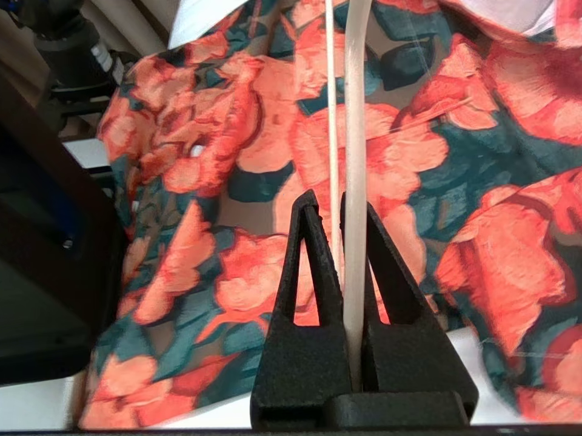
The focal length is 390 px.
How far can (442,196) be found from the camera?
0.795 feet

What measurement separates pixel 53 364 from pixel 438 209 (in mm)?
366

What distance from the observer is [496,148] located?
244 mm

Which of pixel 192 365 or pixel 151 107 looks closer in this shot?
pixel 192 365

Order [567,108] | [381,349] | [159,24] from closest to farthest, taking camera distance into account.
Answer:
1. [381,349]
2. [567,108]
3. [159,24]

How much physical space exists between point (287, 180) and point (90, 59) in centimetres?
43.4

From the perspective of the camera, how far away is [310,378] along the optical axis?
7.2cm

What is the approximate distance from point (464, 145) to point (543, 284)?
0.333 ft

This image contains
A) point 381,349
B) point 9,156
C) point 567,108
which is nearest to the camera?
point 381,349

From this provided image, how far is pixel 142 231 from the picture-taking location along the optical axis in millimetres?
397

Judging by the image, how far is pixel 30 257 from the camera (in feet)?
1.056

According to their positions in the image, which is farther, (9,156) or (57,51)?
(57,51)

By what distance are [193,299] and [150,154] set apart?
0.183 metres

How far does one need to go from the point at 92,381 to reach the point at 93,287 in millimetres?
95

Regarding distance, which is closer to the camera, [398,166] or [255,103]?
[398,166]

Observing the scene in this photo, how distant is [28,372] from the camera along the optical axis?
0.368 m

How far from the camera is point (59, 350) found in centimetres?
37.8

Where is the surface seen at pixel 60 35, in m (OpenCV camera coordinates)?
(-0.317, -0.252, 0.549)

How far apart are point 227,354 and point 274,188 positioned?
134mm

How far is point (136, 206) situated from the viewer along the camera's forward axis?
427mm

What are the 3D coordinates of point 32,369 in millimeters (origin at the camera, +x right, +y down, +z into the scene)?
(-239, 141, 369)

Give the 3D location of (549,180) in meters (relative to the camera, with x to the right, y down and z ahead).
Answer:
(0.150, -0.022, 0.221)

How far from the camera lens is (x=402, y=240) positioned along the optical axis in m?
0.244
